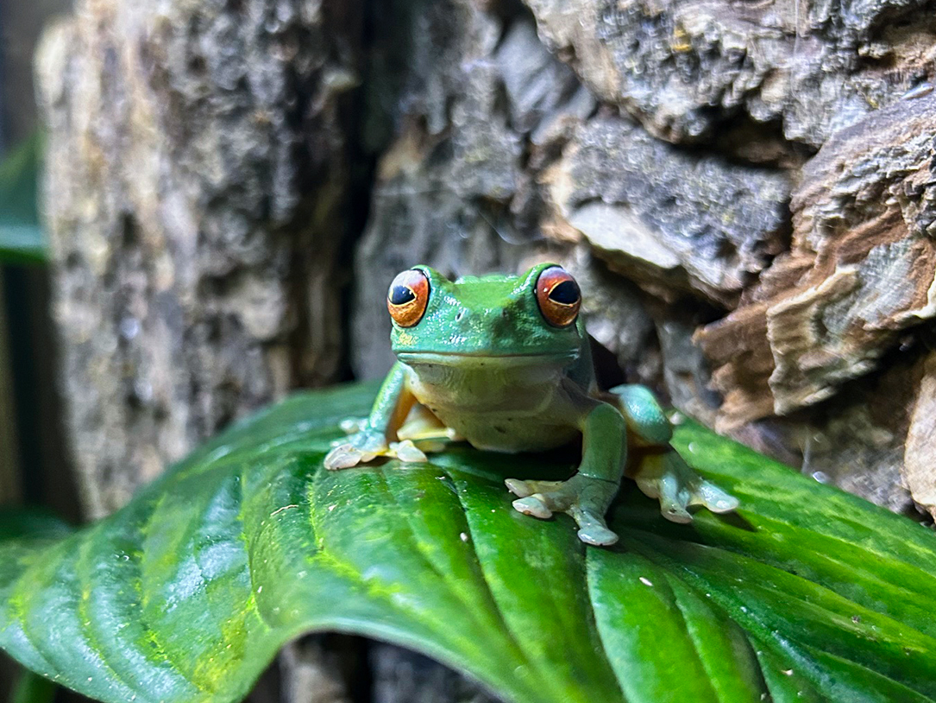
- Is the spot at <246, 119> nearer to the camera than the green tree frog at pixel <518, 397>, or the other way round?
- That would be the green tree frog at pixel <518, 397>.
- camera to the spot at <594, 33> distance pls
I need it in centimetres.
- 14.3 centimetres from the camera.
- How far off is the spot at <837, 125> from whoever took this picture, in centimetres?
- 12.6 centimetres.
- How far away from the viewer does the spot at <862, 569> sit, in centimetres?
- Maybe 11.0 centimetres.
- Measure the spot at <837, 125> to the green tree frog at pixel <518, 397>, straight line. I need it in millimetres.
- Best guess: 54 millimetres.
